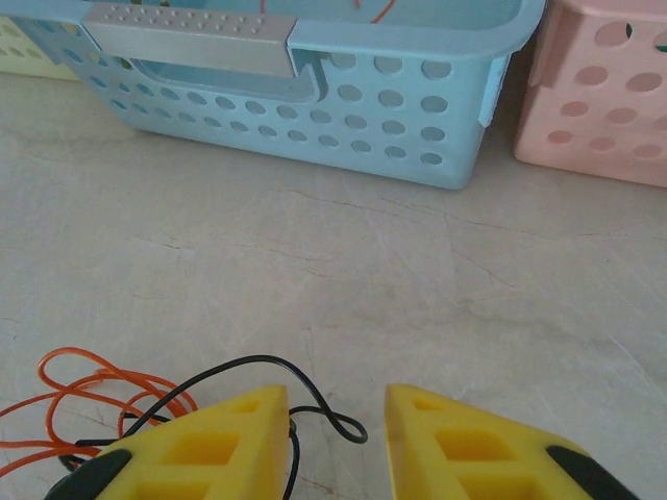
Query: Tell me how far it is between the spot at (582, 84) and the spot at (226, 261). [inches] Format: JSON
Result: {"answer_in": 6.0}
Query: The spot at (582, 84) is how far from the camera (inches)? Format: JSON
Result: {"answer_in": 5.2}
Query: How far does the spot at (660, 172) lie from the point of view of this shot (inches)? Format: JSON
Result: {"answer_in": 6.2}
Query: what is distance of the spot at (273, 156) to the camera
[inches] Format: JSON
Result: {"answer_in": 8.2}
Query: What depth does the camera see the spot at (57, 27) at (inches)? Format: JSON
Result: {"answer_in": 6.4}
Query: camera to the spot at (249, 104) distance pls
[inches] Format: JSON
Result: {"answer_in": 6.6}
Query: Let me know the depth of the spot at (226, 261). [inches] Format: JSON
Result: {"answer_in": 7.3}
